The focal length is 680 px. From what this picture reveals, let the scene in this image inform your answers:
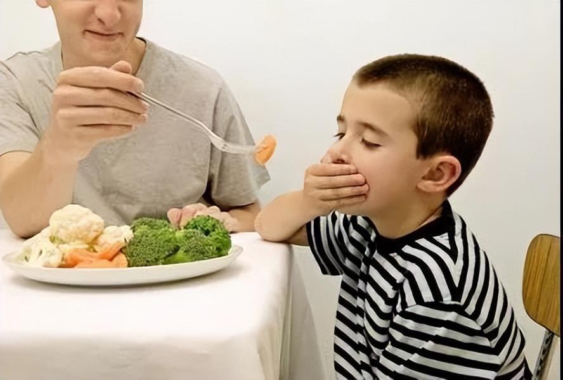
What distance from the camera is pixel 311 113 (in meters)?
1.49

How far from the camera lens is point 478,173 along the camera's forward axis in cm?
147

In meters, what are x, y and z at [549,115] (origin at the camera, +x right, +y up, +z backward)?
(0.56, 0.16, -1.43)

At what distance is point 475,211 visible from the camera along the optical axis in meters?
1.48

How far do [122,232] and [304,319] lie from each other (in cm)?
42

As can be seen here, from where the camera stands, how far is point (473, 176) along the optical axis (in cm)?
147

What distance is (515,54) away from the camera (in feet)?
4.70

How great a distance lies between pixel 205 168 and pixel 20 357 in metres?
0.67

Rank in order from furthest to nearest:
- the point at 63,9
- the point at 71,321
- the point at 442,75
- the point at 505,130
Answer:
the point at 505,130
the point at 63,9
the point at 442,75
the point at 71,321

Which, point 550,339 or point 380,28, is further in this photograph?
point 380,28

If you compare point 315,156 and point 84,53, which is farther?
point 315,156

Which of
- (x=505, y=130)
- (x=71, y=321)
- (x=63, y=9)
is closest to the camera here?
(x=71, y=321)

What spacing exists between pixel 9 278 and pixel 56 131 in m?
0.21

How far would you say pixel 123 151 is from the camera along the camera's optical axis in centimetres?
120

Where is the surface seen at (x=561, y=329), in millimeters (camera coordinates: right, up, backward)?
(197, -98, -479)

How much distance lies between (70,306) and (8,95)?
2.08ft

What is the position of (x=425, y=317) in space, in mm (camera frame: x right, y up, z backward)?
(170, -151, -803)

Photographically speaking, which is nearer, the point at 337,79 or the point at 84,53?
the point at 84,53

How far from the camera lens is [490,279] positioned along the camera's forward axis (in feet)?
2.81

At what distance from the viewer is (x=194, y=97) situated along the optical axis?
126 cm

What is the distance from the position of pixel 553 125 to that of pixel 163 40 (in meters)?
0.86

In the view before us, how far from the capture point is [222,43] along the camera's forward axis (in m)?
1.49

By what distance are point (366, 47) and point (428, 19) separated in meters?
0.14
